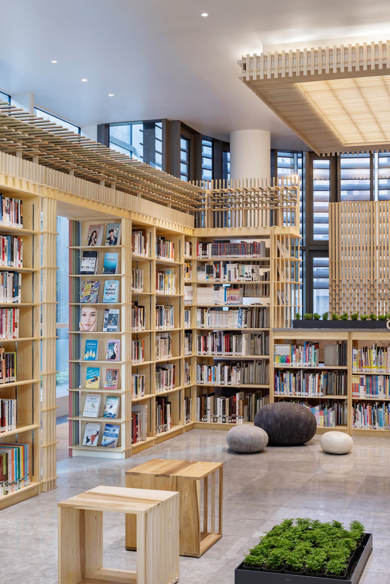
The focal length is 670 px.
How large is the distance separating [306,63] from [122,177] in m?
2.44

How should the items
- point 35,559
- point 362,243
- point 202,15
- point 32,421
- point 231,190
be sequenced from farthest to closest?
point 362,243 → point 231,190 → point 202,15 → point 32,421 → point 35,559

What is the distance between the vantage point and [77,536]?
4.05 m

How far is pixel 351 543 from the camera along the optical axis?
4.29 metres

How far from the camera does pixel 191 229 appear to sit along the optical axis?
10229 millimetres

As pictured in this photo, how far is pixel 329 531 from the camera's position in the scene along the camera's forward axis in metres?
4.48

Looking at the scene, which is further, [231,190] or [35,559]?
[231,190]

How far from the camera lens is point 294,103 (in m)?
8.22

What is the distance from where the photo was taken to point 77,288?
8.14 m

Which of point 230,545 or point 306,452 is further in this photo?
point 306,452

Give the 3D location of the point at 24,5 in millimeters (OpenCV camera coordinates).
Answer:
(-1844, -3105, 7312)

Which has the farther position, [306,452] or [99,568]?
[306,452]

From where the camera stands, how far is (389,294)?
12.9 metres

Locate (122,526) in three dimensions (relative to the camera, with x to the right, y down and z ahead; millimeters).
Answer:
(-582, 1886, 5362)

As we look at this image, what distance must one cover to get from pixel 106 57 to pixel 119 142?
3365 millimetres

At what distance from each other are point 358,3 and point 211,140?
6.23 metres

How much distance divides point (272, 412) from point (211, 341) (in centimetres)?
195

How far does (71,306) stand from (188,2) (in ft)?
12.1

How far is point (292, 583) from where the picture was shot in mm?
3984

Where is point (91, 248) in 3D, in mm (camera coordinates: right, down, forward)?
(-1246, -517, 8055)

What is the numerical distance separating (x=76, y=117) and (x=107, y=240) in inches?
180

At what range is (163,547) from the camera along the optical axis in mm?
3991

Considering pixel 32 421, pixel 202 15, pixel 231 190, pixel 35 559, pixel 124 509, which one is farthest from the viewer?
pixel 231 190
